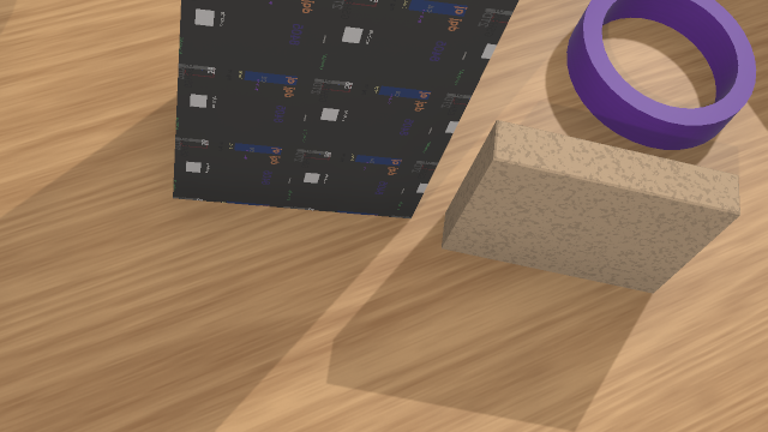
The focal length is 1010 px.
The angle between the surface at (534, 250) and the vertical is 0°.
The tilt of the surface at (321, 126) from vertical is 0°.
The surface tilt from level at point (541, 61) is 0°.
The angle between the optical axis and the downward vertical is 30°.
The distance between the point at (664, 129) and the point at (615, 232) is 4 in.
